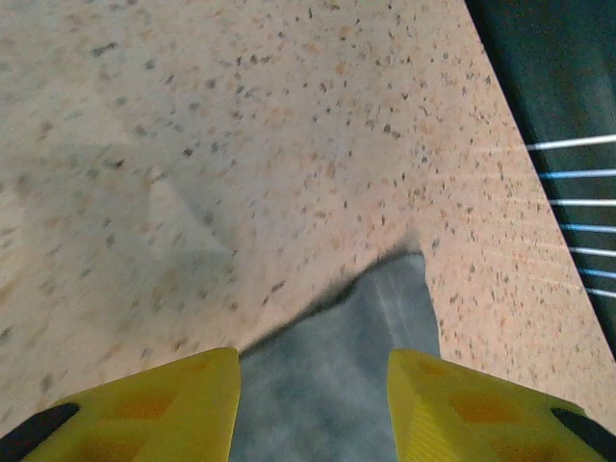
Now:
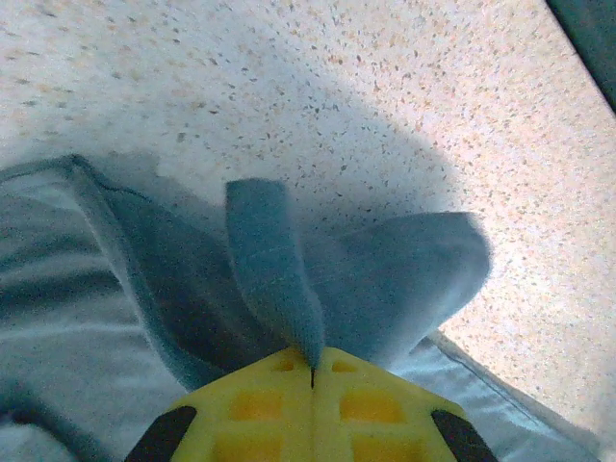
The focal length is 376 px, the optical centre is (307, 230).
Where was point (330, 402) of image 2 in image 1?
on the gripper
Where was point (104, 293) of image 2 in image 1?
out of view
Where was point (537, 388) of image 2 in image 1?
out of view
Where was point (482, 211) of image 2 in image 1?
out of view
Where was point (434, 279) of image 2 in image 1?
out of view
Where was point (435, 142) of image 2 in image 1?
out of view
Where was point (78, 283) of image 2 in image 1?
out of view
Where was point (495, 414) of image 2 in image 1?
out of view
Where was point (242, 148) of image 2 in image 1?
out of view
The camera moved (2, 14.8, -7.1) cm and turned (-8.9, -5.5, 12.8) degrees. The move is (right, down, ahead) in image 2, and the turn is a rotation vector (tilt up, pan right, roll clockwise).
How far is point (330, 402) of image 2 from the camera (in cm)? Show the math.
Match in image 1: it moves with the camera, so can't triangulate
Estimated depth ≈ 6.6 cm
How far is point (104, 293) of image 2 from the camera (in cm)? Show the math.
Match in image 1: out of view, so can't triangulate
Estimated depth ≈ 17.6 cm
